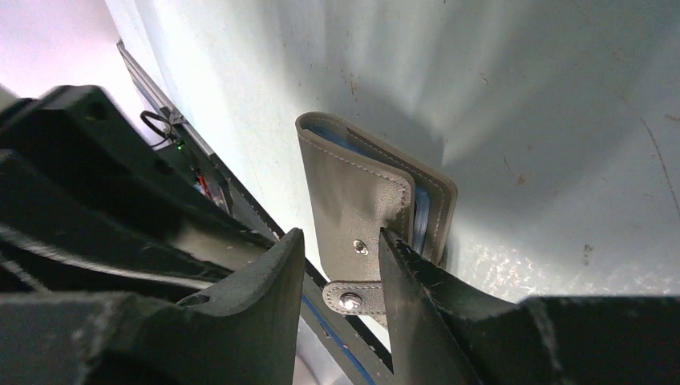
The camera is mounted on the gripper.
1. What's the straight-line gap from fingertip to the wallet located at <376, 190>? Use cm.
2.6 cm in a straight line.
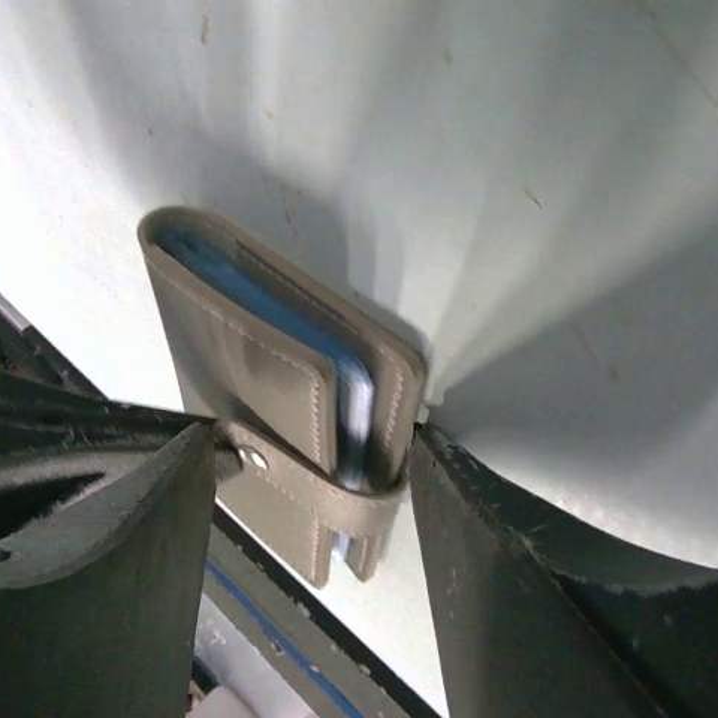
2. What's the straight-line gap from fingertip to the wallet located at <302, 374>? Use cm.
2.2 cm in a straight line.
